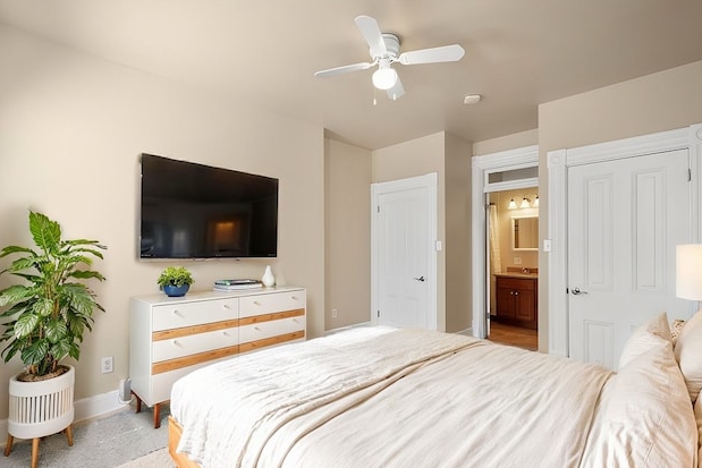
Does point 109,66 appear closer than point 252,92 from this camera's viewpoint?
Yes

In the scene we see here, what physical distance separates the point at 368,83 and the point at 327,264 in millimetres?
2280

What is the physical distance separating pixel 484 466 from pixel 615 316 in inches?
113

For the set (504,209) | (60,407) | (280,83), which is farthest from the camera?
(504,209)

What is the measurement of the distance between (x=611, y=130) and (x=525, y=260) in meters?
3.34

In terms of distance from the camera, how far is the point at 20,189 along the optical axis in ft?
7.52

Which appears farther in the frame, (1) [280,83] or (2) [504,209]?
(2) [504,209]

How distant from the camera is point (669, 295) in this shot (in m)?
2.82

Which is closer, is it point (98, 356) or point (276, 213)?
point (98, 356)

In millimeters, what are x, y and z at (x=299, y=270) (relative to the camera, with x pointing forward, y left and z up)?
(3908, 563, -399)

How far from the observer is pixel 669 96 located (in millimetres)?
2841

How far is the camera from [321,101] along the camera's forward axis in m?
3.42

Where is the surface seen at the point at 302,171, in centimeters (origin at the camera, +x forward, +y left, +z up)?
(395, 54, 70)

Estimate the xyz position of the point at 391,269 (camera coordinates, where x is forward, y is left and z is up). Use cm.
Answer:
(493, -57, -49)

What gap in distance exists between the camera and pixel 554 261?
343 centimetres

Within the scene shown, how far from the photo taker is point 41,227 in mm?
2095

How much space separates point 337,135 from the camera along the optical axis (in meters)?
4.43

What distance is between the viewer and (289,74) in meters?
2.88

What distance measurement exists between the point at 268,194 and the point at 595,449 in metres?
3.19

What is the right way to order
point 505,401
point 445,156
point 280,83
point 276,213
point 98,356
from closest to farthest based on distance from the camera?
point 505,401 → point 98,356 → point 280,83 → point 276,213 → point 445,156

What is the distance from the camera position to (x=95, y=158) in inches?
102

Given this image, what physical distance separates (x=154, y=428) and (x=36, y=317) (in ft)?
3.44

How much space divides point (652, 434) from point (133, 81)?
3.55 meters
